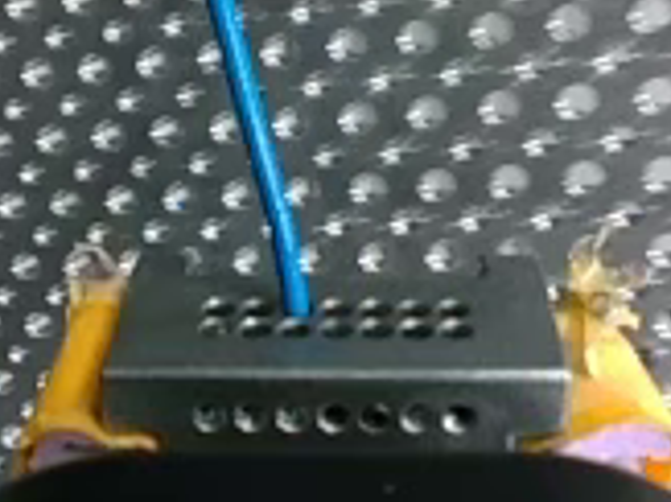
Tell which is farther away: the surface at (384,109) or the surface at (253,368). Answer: The surface at (384,109)
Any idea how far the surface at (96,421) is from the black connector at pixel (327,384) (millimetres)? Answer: 21 mm
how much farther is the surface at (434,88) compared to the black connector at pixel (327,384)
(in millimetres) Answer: 218 mm
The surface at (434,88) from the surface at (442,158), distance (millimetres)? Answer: 19 mm
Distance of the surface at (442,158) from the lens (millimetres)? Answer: 332 mm
